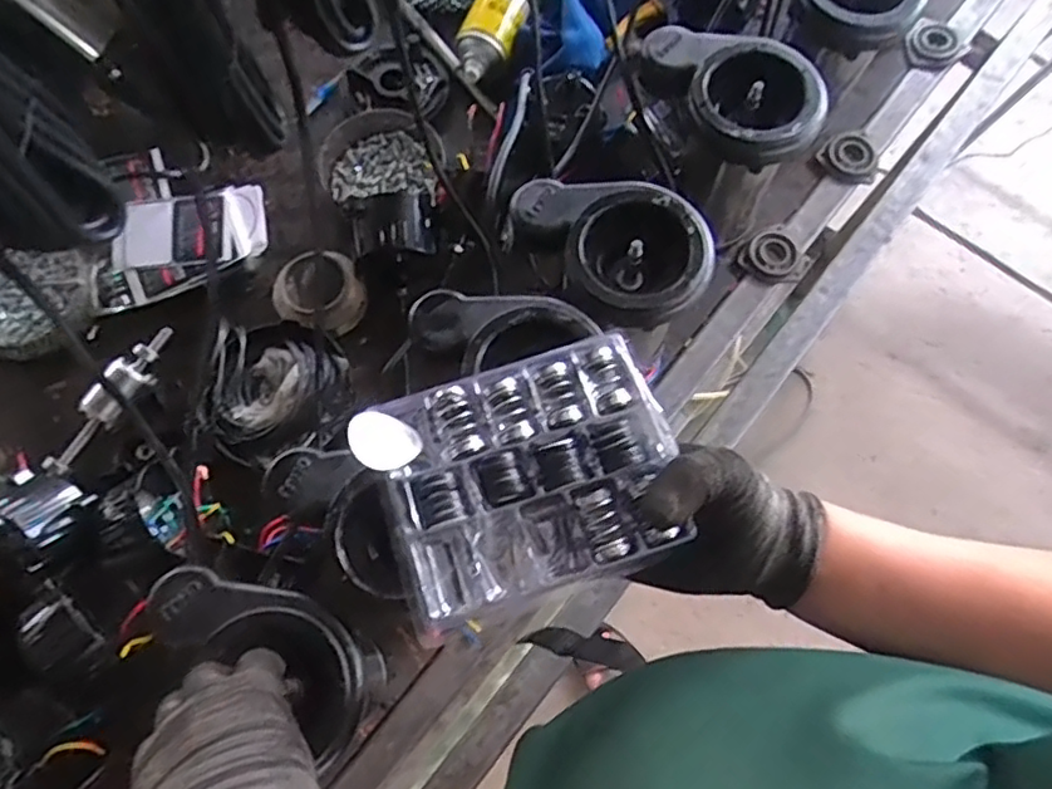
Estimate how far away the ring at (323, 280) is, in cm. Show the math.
Edges: (271, 294), (367, 294)
True size ~ 9.8 cm
Apparent size = 367 - 271 = 96 px
Focal length ~ 710 px
Depth = focal length * true size / apparent size = 710 * 9.8 / 96 = 72.5 cm
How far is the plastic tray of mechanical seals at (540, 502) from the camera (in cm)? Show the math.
Edges: (388, 529), (674, 433)
True size ~ 17.5 cm
Apparent size = sqrt((674 - 388)**2 + (529 - 433)**2) = 302 px
Depth = focal length * true size / apparent size = 710 * 17.5 / 302 = 41.1 cm
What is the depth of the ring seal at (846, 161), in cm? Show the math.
Edges: (813, 158), (879, 158)
True size ~ 7.5 cm
Apparent size = 879 - 813 = 66 px
Depth = focal length * true size / apparent size = 710 * 7.5 / 66 = 80.7 cm
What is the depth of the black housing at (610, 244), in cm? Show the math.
Edges: (507, 235), (712, 235)
True size ~ 17.5 cm
Apparent size = 712 - 507 = 205 px
Depth = focal length * true size / apparent size = 710 * 17.5 / 205 = 60.6 cm
